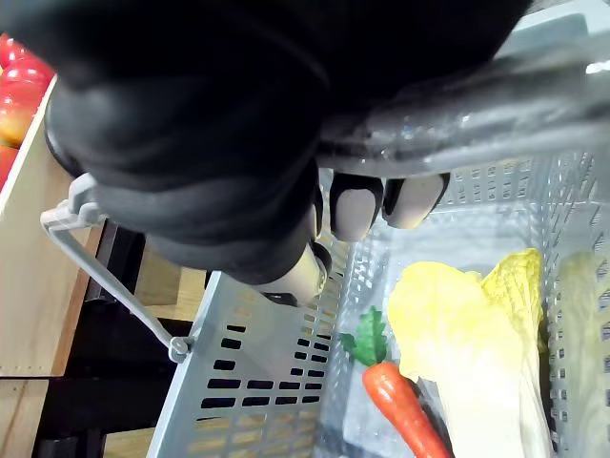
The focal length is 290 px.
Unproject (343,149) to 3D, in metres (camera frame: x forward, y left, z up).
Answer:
(0.069, -0.011, 0.022)

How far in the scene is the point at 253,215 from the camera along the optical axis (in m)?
0.060

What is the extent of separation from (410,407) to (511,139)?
24.0 centimetres

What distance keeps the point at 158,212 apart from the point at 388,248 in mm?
304

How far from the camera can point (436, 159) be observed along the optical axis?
61 mm

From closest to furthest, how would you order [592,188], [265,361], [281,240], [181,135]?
[181,135] < [281,240] < [592,188] < [265,361]

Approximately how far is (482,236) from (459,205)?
0.040 meters

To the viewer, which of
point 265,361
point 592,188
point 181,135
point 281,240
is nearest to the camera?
point 181,135

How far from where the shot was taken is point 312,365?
0.291m

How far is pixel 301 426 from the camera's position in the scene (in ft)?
0.888

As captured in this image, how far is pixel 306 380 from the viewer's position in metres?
0.282

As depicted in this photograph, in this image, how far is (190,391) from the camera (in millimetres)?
182

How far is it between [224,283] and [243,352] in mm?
56

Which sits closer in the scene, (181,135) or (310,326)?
(181,135)

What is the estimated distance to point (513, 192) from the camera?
0.276 metres

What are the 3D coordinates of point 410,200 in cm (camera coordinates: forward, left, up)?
(9.4, -3.7, 1.3)

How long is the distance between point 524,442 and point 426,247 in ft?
0.589

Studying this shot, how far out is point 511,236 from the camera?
0.273 meters

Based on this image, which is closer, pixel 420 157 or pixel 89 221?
pixel 420 157

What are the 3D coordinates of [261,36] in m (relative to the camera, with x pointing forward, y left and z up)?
(0.044, 0.005, 0.031)

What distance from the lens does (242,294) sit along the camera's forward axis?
21.4 cm

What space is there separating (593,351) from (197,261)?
179 mm
